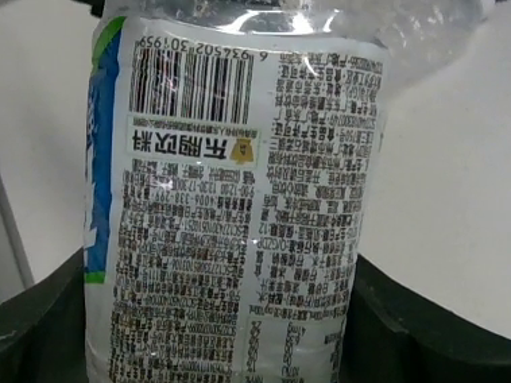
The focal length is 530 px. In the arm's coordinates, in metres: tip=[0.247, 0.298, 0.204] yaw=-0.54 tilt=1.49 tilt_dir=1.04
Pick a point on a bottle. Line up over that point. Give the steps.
Bottle: pixel (235, 119)
Going straight down, the gripper lands at: (215, 254)
Error right in the image ≈ 0.014 m
Error up in the image ≈ -0.004 m
Image right, in the arm's axes = (cos(yaw), sin(yaw)) = (cos(-0.54), sin(-0.54)) = (0.858, -0.514)
Image up, in the arm's axes = (-sin(yaw), cos(yaw)) = (0.514, 0.858)
Move = error right × image right + error up × image up = 0.014 × (0.858, -0.514) + (-0.004) × (0.514, 0.858) = (0.010, -0.011) m
New position = tip + move = (0.247, 0.298) + (0.010, -0.011) = (0.257, 0.287) m
Distance to move = √(0.010² + (-0.011)²) = 0.015 m
Lined up before the move (within 0.02 m)? 0.015 < 0.02, so yes
